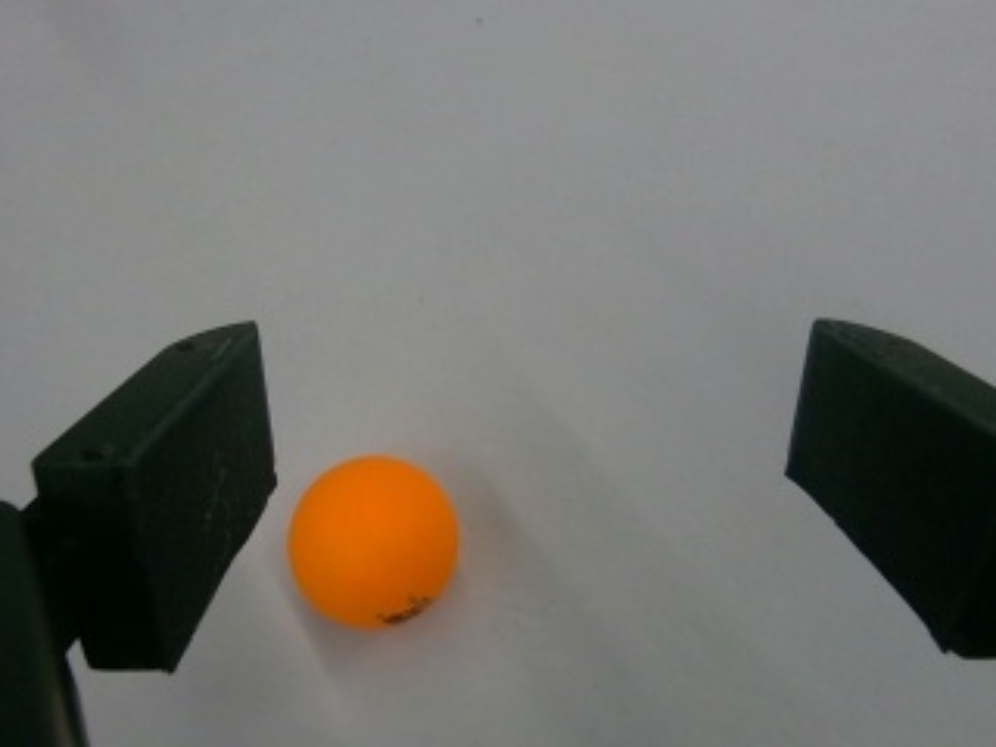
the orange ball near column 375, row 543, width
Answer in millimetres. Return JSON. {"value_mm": 39}
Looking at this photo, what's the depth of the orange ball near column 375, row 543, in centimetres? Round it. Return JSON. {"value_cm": 15}
